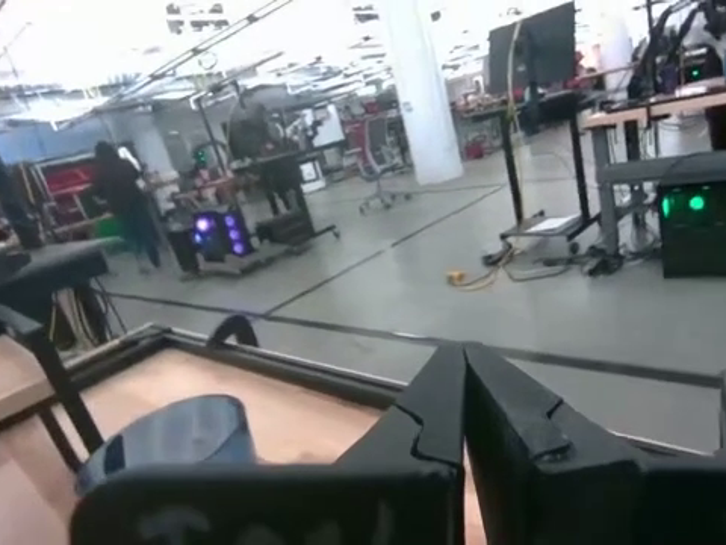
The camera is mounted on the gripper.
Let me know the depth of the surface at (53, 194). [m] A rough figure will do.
around 4.7 meters
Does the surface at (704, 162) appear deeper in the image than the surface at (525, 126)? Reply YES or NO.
NO
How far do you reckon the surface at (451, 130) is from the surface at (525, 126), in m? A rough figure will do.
around 3.0 meters
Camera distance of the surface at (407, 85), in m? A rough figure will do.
around 5.7 meters
